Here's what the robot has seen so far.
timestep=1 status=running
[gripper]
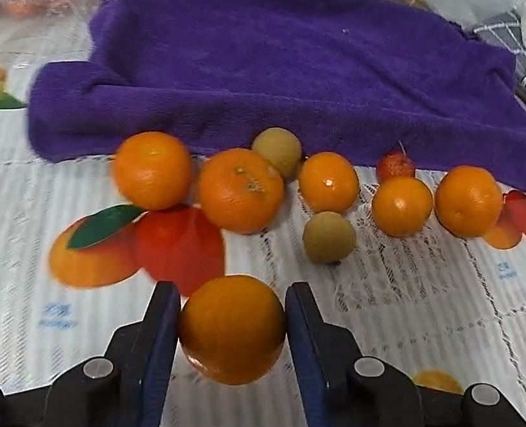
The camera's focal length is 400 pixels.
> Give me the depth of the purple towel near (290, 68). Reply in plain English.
The purple towel near (290, 68) lies at roughly 28.6cm from the camera.
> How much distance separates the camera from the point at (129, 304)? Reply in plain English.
The camera is separated from the point at (129, 304) by 15.8cm.
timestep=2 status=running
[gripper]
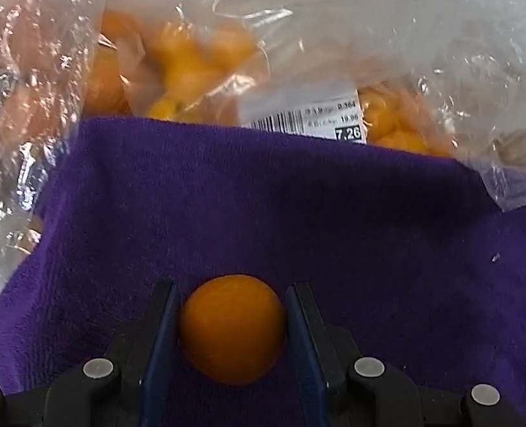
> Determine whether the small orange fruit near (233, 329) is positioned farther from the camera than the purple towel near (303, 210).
No.
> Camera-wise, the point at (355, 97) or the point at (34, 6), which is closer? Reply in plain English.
Weighing the point at (355, 97) against the point at (34, 6) for camera distance, the nearer is the point at (34, 6).
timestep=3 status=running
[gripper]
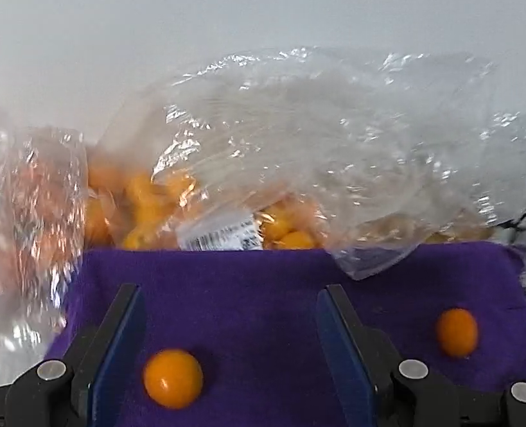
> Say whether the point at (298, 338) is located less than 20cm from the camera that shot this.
No.
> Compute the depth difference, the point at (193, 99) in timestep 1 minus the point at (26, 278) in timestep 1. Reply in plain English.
The distance from the camera to the point at (193, 99) in timestep 1 exceeds that to the point at (26, 278) in timestep 1 by 4.0cm.
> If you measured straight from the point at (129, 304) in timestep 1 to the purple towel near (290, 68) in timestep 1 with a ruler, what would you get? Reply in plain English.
The Euclidean distance from the point at (129, 304) in timestep 1 to the purple towel near (290, 68) in timestep 1 measures 21.2cm.
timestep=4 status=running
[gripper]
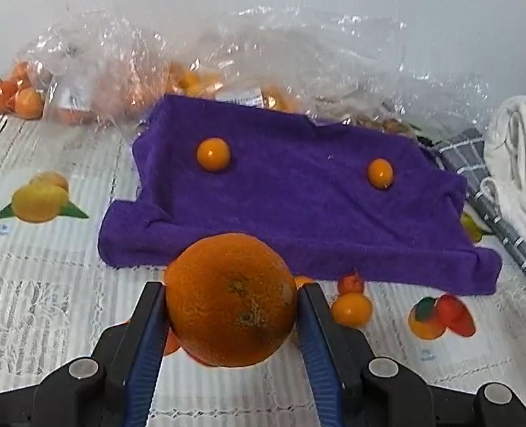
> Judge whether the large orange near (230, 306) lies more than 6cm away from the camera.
Yes.
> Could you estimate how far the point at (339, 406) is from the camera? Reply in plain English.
Judging by eye, the point at (339, 406) is 7.4cm from the camera.
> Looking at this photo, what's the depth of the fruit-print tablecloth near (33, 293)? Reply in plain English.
From the viewpoint of this photo, the fruit-print tablecloth near (33, 293) is 26.0cm away.
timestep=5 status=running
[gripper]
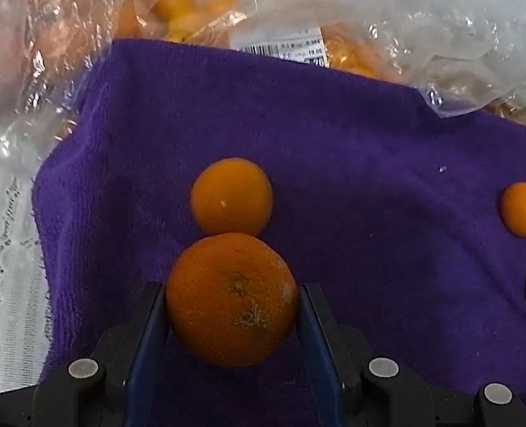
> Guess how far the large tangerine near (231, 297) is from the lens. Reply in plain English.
The photo places the large tangerine near (231, 297) at a depth of 10.5cm.
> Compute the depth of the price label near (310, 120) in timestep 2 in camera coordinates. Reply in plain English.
Relative to the camera, the price label near (310, 120) in timestep 2 sits at a depth of 16.8cm.
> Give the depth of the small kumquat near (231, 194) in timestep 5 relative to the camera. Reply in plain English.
Judging by eye, the small kumquat near (231, 194) in timestep 5 is 15.0cm from the camera.
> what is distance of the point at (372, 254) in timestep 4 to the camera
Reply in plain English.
From where the picture was taken, the point at (372, 254) in timestep 4 is about 33.7cm away.
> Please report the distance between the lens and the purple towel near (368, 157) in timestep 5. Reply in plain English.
In camera coordinates, the purple towel near (368, 157) in timestep 5 has a depth of 22.4cm.
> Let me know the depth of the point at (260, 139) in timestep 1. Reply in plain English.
The distance from the camera to the point at (260, 139) in timestep 1 is 20.3cm.
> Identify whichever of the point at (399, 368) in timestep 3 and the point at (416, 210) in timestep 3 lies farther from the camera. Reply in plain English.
Measured from the camera, the farther of the point at (399, 368) in timestep 3 and the point at (416, 210) in timestep 3 is the point at (416, 210) in timestep 3.
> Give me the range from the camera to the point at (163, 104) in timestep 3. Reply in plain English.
Relative to the camera, the point at (163, 104) in timestep 3 sits at a depth of 27.7cm.
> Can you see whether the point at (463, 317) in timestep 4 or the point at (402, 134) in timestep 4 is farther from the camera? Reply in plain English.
Of the pair the point at (463, 317) in timestep 4 and the point at (402, 134) in timestep 4, the one farther out is the point at (402, 134) in timestep 4.
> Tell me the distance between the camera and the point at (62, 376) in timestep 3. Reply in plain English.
The z-distance from the camera to the point at (62, 376) in timestep 3 is 7.1cm.
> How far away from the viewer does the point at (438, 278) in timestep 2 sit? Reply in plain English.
The camera sees the point at (438, 278) in timestep 2 at a depth of 17.3cm.
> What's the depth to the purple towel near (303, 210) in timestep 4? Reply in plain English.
Relative to the camera, the purple towel near (303, 210) in timestep 4 sits at a depth of 40.0cm.
